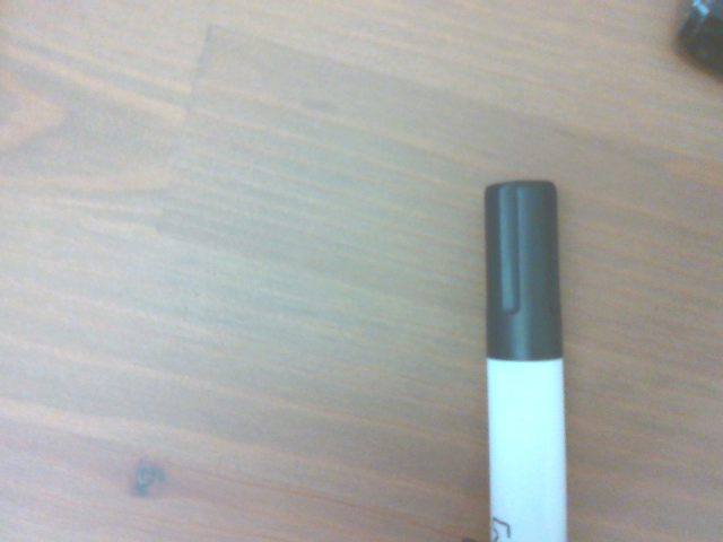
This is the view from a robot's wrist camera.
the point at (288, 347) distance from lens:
6.0 inches
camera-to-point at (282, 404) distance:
6.0 inches
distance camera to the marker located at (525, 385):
5.3 inches
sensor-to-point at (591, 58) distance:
5.9 inches
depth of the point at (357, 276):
6.0 inches
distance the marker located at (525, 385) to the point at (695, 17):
3.2 inches
